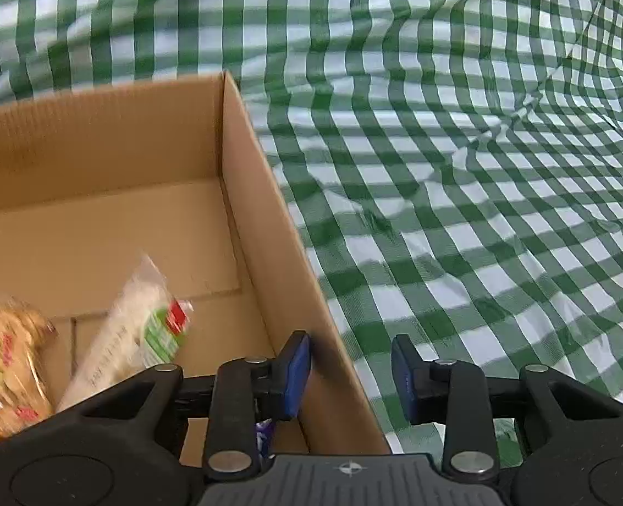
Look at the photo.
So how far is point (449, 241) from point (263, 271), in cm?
22.5 centimetres
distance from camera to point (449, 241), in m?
Roughly 0.386 metres.
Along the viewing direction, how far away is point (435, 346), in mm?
Approximately 302 millimetres.
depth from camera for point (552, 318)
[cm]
Roughly 32.4 centimetres from the viewpoint.
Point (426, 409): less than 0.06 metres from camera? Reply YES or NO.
NO
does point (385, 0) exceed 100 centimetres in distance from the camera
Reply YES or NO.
NO
